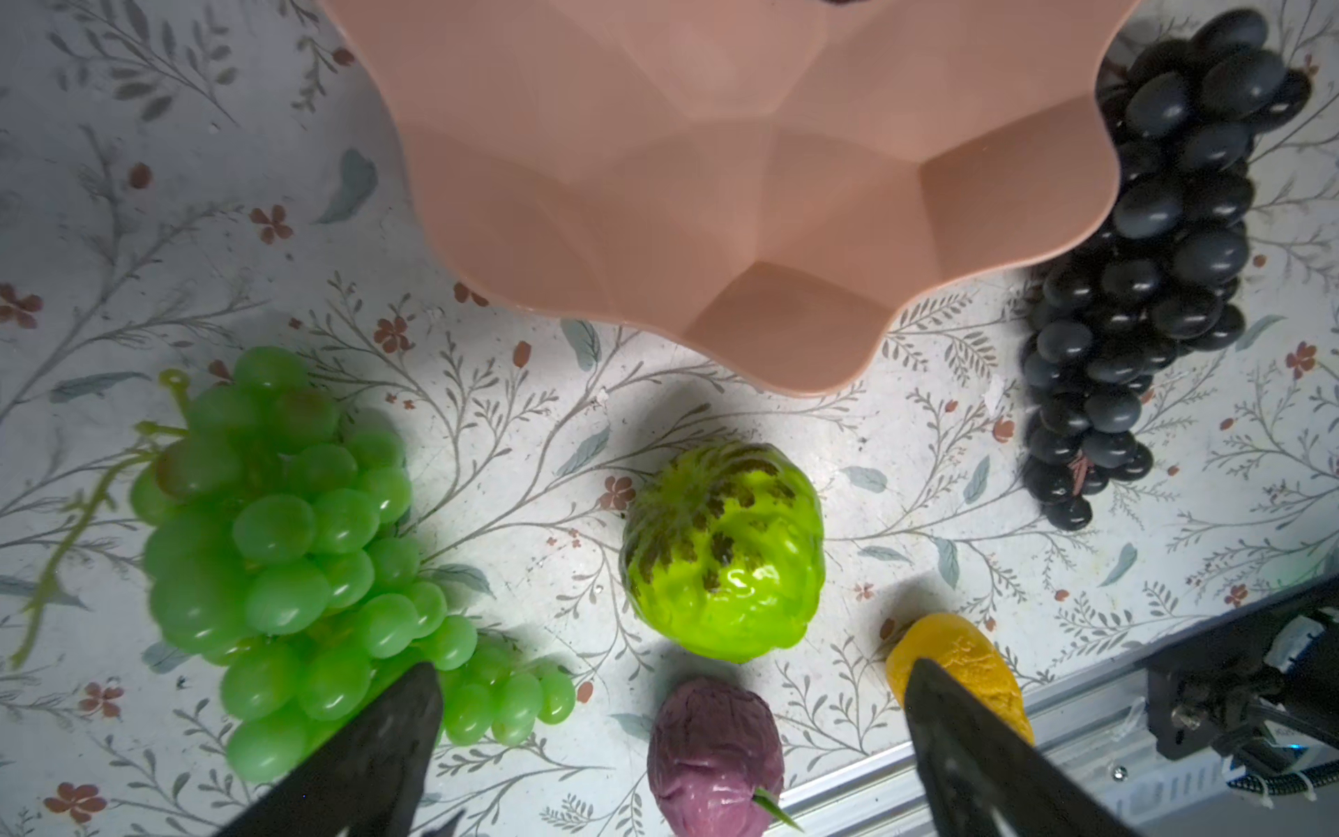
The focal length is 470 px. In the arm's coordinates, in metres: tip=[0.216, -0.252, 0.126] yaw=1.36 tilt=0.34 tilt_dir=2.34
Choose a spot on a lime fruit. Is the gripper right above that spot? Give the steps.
Lime fruit: at (724, 552)
Going straight down, the gripper lands at: (632, 544)
Error right in the image ~ 0.026 m
Error up in the image ~ 0.003 m
Image right, in the arm's axes = (cos(yaw), sin(yaw)) = (cos(1.36), sin(1.36)) = (0.209, 0.978)
Image up, in the arm's axes = (-sin(yaw), cos(yaw)) = (-0.978, 0.209)
Move = error right * image right + error up * image up = 0.026 * (0.209, 0.978) + 0.003 * (-0.978, 0.209) = (0.002, 0.026) m
Goal = tip + move = (0.216, -0.252) + (0.002, 0.026) = (0.218, -0.226) m
Length of the move = sqrt(0.002**2 + 0.026**2) = 0.026 m
Lined up (within 0.02 m)? 0.026 >= 0.02, so no
